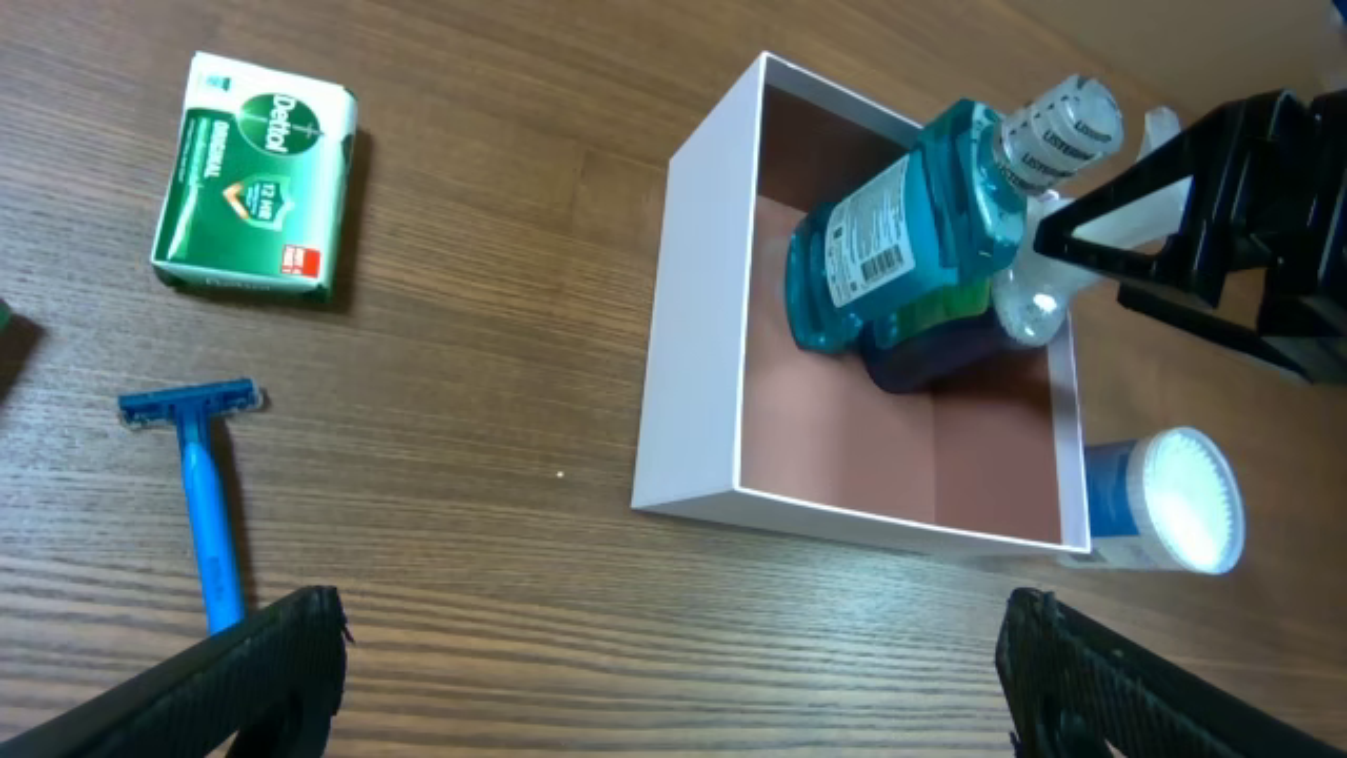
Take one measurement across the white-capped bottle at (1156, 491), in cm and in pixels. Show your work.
True span ≈ 7.5 cm
Endpoints: (1152, 570), (1160, 433)
Span in the image = √((1160 − 1152)² + (570 − 433)²) = 137 px
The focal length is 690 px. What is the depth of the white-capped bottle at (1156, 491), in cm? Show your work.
Depth = focal length × true span ÷ span in the image = 690 × 7.5 ÷ 137 = 37.8 cm
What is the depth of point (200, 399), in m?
0.238
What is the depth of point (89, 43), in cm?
26.1
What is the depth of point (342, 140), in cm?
26.7
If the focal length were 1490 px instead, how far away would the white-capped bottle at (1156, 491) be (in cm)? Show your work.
Depth = focal length × true span ÷ span in the image = 1490 × 7.5 ÷ 137 = 81.6 cm
